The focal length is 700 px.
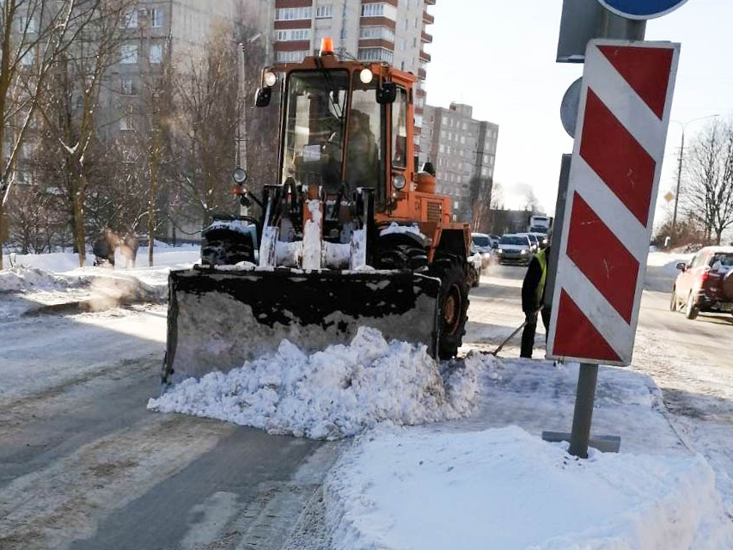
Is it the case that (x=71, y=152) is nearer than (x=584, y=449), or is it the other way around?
(x=584, y=449)

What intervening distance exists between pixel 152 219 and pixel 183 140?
5.06m

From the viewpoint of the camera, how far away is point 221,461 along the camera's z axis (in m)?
4.15

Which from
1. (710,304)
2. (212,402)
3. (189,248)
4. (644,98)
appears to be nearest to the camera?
(644,98)

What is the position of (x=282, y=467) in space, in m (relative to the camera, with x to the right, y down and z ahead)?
(-0.49, 1.13, 4.11)

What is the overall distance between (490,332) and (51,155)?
593 inches

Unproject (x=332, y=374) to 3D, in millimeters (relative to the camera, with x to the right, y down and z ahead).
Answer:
(-245, 707, 5006)

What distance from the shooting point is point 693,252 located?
49.0m

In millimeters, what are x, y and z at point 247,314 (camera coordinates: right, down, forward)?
(-951, 314, 5640)

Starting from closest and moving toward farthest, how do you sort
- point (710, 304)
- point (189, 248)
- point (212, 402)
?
point (212, 402)
point (710, 304)
point (189, 248)

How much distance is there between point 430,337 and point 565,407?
1354 millimetres

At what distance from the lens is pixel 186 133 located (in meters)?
23.7

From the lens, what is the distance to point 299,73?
8.00 meters

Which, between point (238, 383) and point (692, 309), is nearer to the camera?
point (238, 383)

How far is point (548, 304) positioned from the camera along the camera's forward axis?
20.0 feet

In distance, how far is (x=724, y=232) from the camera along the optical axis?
55.8m

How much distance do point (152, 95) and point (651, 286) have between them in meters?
20.7

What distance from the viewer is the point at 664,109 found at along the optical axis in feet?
10.4

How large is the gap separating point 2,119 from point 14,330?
20.2 feet

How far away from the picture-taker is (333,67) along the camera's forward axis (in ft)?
25.5

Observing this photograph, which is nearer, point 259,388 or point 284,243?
point 259,388

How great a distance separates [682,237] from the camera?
2215 inches

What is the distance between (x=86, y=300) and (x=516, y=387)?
23.0 ft
